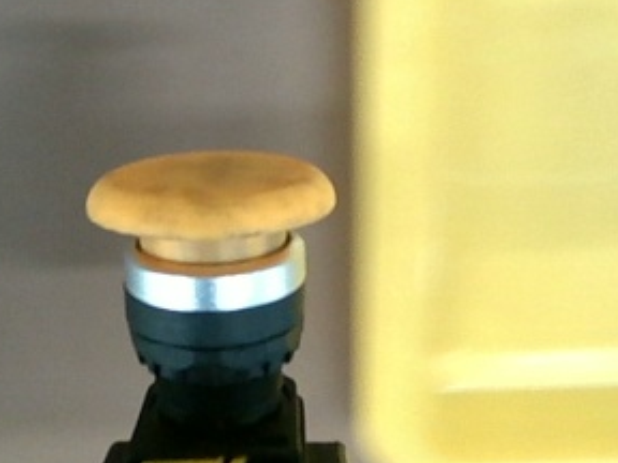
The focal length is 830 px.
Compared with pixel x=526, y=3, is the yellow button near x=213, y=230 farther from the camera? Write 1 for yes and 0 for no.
0
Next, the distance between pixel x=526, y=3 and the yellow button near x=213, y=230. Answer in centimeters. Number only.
14.9
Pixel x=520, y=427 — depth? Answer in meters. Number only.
0.303
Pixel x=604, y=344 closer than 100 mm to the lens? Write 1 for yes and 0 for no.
0
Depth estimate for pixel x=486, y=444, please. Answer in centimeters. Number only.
30.0
